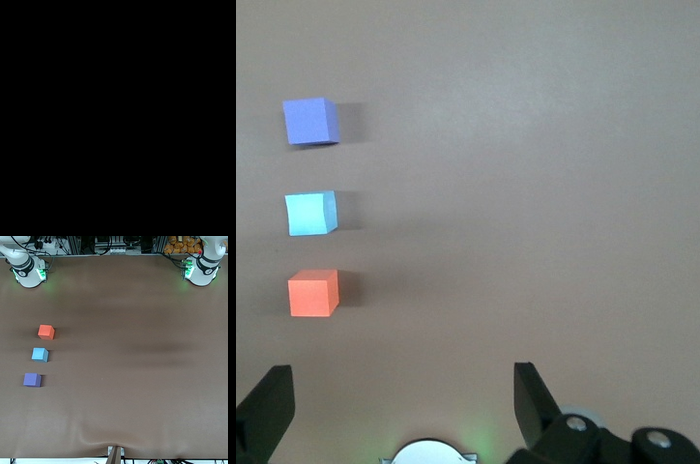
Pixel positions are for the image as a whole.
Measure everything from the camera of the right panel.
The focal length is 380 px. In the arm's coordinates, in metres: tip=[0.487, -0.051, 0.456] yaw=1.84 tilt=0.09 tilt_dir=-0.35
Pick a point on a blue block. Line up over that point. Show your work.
Blue block: pixel (310, 214)
Spot straight below the gripper: (434, 216)
Offset right in the image ≈ -0.179 m
Offset up in the image ≈ 0.016 m
Image right, in the arm's axes = (cos(yaw), sin(yaw)) = (cos(1.84), sin(1.84)) = (-0.266, 0.964)
Image up, in the arm's axes = (-sin(yaw), cos(yaw)) = (-0.964, -0.266)
Move = offset right * image right + offset up * image up = -0.179 * (-0.266, 0.964) + 0.016 * (-0.964, -0.266) = (0.032, -0.177) m
New position = tip + move = (0.487, -0.051) + (0.032, -0.177) = (0.519, -0.228) m
Length of the move = sqrt(0.032^2 + (-0.177)^2) = 0.180 m
Lined up to begin with (within 0.02 m)? 0.180 >= 0.02, so no
